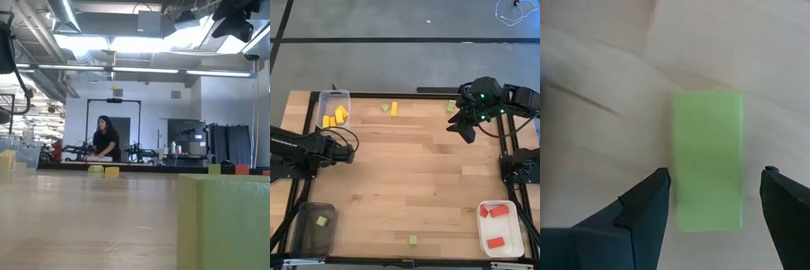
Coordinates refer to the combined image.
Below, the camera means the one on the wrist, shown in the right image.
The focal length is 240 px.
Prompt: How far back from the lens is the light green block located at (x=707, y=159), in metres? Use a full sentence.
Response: Measured from the camera, the light green block located at (x=707, y=159) is 0.103 m away.

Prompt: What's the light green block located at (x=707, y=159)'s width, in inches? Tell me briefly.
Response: The light green block located at (x=707, y=159) measures 1.2 in across.

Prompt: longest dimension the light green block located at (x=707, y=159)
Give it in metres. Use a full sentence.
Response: The true length of the light green block located at (x=707, y=159), not its pixel size, is 0.061 m.

